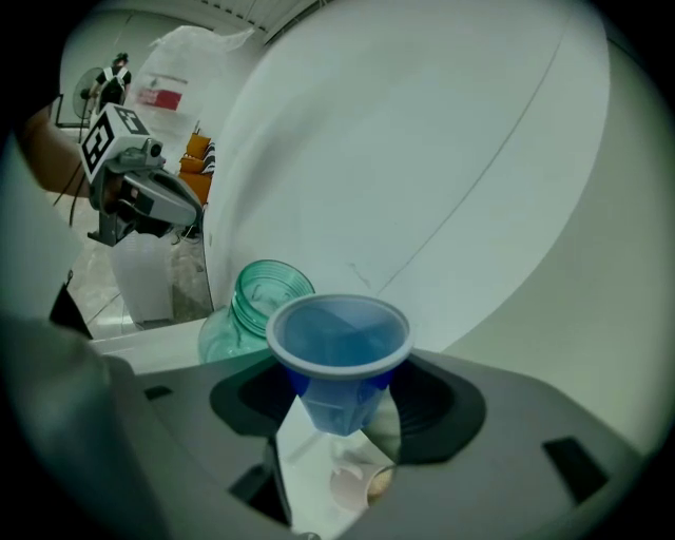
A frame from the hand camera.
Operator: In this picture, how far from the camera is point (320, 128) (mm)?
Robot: 248 millimeters
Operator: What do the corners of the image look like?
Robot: The corners are dark, as in a fisheye view.
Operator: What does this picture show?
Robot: A wide-angle view from a gripper shows its jaws around a blue cup, with a teal jar behind it, a white surface, and another gripper device and a person in the background.
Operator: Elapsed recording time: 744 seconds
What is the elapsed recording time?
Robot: The elapsed recording time is 744 seconds.
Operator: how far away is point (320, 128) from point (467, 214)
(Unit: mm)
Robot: 300 millimeters
